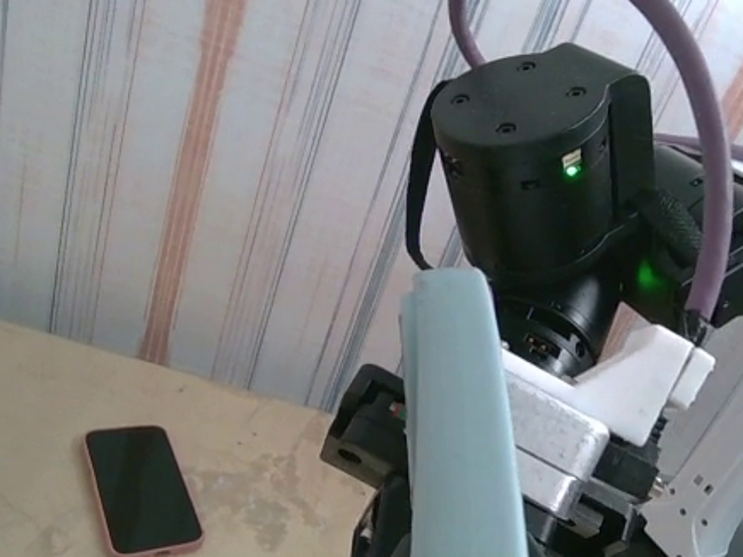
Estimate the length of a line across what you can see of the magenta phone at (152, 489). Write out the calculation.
Actual span: about 7.0 cm
Edge pixels: (98, 501), (184, 482)
Span in the image = sqrt((184 - 98)^2 + (501 - 482)^2) = 88 px
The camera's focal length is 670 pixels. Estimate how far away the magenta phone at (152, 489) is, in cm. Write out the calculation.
Depth = focal length * actual span / span in the image = 670 * 7.0 / 88 = 53.3 cm
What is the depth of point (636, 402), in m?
0.16
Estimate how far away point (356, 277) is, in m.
0.78
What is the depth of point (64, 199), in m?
0.71
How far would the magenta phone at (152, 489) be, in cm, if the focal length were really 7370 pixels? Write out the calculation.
Depth = focal length * actual span / span in the image = 7370 * 7.0 / 88 = 586.2 cm
